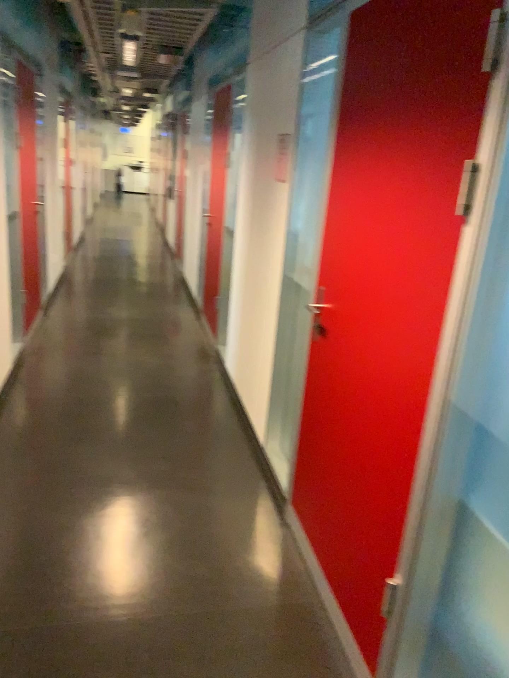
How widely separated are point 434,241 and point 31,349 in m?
3.68

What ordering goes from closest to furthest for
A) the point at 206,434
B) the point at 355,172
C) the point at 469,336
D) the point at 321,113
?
the point at 469,336
the point at 355,172
the point at 321,113
the point at 206,434

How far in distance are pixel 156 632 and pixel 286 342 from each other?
1.34 m

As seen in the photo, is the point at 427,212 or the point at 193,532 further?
the point at 193,532

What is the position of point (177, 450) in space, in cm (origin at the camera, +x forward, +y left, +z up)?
(313, 42, -66)

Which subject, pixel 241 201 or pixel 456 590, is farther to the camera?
pixel 241 201

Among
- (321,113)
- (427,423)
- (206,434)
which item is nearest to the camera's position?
(427,423)

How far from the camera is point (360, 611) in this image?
175cm

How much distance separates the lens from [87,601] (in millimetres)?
2033

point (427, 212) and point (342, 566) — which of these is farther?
point (342, 566)

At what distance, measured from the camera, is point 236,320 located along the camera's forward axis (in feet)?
11.2

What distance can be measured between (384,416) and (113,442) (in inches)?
75.1

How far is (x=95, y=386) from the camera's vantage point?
3.84m

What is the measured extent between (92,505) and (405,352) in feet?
5.62

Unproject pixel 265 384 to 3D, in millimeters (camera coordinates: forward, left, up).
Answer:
(3338, -69, -311)

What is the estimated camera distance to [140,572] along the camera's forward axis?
219cm

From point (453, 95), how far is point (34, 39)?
3317mm

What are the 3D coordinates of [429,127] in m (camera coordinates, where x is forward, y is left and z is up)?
(1.48, -0.46, 0.54)

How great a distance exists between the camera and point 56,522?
96.1 inches

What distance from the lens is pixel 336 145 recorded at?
6.04 feet

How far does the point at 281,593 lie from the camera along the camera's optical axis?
216 centimetres

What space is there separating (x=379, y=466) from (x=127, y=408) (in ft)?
7.24

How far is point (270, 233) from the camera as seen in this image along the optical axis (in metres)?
3.10
